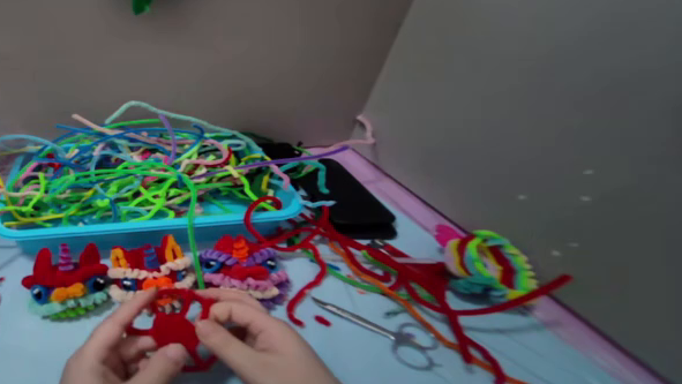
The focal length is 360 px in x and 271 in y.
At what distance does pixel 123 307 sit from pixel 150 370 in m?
0.054

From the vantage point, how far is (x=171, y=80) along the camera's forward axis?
445 mm

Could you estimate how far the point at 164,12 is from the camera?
38.7 centimetres

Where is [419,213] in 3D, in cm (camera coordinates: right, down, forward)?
(9.1, 3.5, 61.2)

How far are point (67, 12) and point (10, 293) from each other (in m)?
0.437

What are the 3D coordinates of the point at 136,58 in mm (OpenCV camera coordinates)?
(-230, -226, 397)

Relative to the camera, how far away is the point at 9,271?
0.311 metres

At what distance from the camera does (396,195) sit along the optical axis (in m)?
0.639

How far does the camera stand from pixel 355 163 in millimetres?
685

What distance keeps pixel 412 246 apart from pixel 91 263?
37.6 centimetres

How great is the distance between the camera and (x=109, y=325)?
231 millimetres

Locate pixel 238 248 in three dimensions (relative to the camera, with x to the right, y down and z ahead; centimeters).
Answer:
(-9.4, 8.0, 38.4)

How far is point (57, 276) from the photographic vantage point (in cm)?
28.9

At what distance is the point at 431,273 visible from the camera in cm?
50.2

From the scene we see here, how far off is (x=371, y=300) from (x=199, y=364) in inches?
8.24

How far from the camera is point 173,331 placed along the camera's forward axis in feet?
0.872
